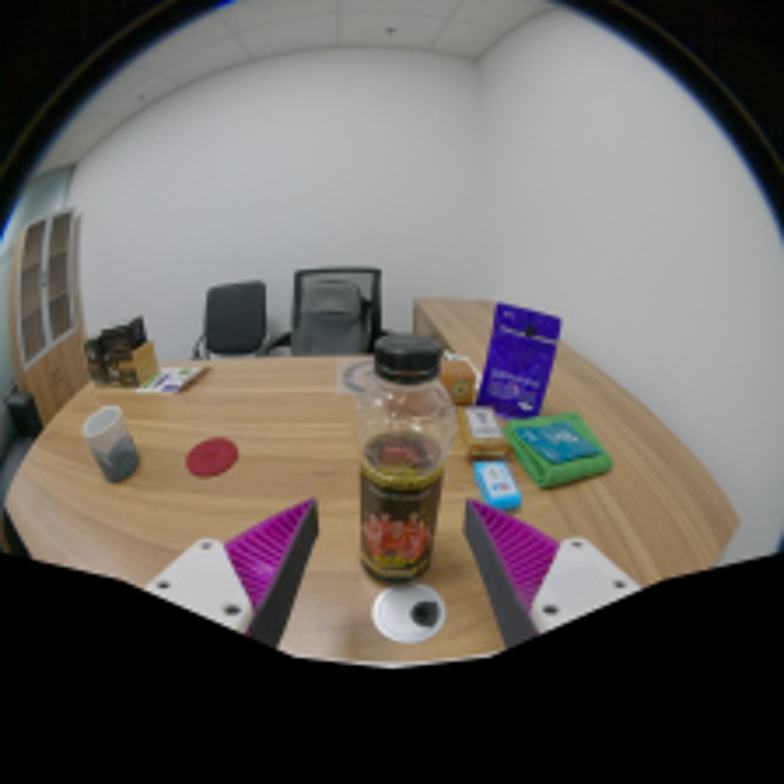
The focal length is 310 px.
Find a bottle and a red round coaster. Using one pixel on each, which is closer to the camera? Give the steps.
Bottle: at (404, 418), depth: about 18.5 cm
Red round coaster: at (215, 456), depth: about 40.3 cm
Compare the depths: 18.5 < 40.3
Answer: bottle
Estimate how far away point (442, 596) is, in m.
0.247
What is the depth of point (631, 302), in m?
0.660
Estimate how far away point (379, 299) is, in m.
1.399
